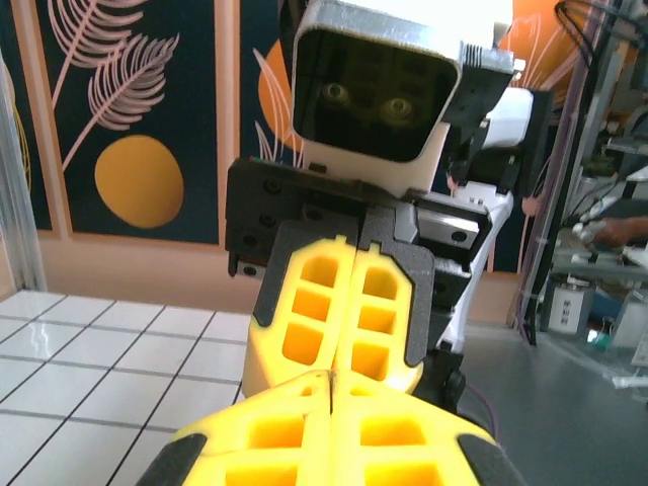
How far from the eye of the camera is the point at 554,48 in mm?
637

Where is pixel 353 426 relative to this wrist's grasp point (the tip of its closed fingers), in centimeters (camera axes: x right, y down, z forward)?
(0.4, -0.4, -2.7)

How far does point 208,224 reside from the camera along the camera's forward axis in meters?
0.793

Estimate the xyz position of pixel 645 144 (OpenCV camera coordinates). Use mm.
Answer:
(467, -146, 572)

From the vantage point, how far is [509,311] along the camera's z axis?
0.794 meters

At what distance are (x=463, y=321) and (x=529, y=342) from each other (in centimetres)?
37.3

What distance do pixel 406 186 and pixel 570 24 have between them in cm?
58.9

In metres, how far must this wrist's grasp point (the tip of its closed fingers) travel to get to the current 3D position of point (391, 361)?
0.025

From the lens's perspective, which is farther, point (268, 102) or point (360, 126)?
point (268, 102)

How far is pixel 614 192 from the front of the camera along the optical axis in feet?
2.267

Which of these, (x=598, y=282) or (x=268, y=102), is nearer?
(x=268, y=102)

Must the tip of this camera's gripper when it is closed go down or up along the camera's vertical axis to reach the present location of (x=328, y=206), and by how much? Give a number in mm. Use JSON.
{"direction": "up", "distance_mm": 48}

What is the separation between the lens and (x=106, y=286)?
847mm

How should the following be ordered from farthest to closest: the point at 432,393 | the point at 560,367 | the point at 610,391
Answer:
the point at 560,367 → the point at 610,391 → the point at 432,393

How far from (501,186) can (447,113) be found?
1.215 ft

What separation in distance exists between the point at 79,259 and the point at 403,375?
90.1 cm

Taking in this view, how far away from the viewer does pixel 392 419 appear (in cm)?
7.2

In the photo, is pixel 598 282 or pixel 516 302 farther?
pixel 598 282

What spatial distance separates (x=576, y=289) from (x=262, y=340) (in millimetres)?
786

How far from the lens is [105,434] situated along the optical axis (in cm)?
48.6

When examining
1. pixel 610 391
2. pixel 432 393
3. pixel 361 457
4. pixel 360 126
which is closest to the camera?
pixel 361 457

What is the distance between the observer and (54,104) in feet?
2.405

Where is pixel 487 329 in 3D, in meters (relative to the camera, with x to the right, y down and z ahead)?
(0.319, 0.163, 0.769)

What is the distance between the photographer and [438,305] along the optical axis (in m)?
0.170

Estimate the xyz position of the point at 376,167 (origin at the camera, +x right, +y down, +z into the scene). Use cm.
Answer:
(2.1, -3.0, 15.4)

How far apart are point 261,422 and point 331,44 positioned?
0.091 m

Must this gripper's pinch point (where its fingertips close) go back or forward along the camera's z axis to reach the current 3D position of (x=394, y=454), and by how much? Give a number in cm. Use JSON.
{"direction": "back", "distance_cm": 3.4}
